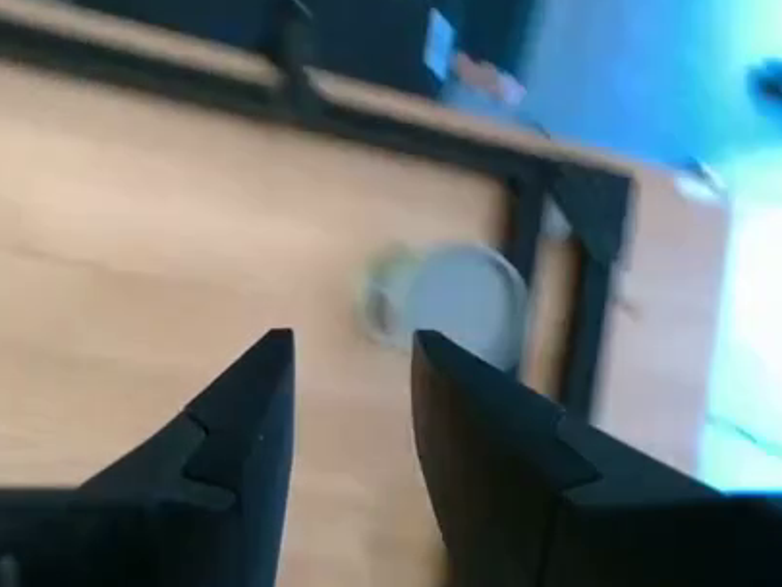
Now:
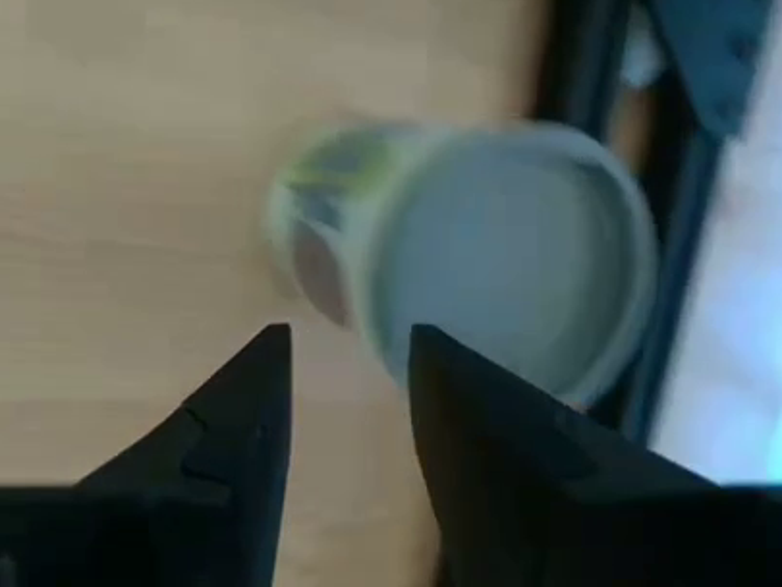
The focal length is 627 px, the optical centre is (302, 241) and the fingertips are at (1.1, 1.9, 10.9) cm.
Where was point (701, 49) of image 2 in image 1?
[590, 221]
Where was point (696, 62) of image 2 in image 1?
[588, 229]
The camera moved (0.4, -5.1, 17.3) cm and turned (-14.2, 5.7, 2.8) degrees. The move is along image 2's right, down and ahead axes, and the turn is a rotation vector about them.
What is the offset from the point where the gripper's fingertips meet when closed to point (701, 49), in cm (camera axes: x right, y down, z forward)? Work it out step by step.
Same point in image 1: (590, 221)
Lens distortion: small
Without the rotation = (590, 221) rotated by (14.2, -5.7, -2.8) degrees = (522, 52)
Parallax in x = 522 - 701 = -179 px
Pixels from centre = 522 - 302 = 220 px
Depth = (focal length * move right - pixels from centre * move ahead) / parallax = (627 * 0.4 - 220 * 17.3) / (-179) = (250.8 - 3806) / (-179) = -3555.2 / (-179) = 19.9 cm
Right of the camera ~ 12.8 cm
Down from the camera ~ -6.2 cm
Offset = (right, down, depth) - fingertips = (12.8, -6.2, 19.9) - (1.1, 1.9, 10.9) = (11.7, -8.1, 9.0) cm
If I closed now, would that point be between the fingertips? no
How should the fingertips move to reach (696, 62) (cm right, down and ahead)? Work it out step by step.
Same point in image 1: (588, 229)
Lens distortion: small
Without the rotation = (588, 229) rotated by (14.2, -5.7, -2.8) degrees = (520, 60)
Parallax in x = 520 - 696 = -176 px
Pixels from centre = 520 - 302 = 218 px
Depth = (focal length * move right - pixels from centre * move ahead) / parallax = (627 * 0.4 - 218 * 17.3) / (-176) = (250.8 - 3771.4) / (-176) = -3520.6 / (-176) = 20.0 cm
Right of the camera ~ 12.7 cm
Down from the camera ~ -5.8 cm
Offset = (right, down, depth) - fingertips = (12.7, -5.8, 20.0) - (1.1, 1.9, 10.9) = (11.6, -7.7, 9.1) cm
If I closed now, would that point be between the fingertips? no
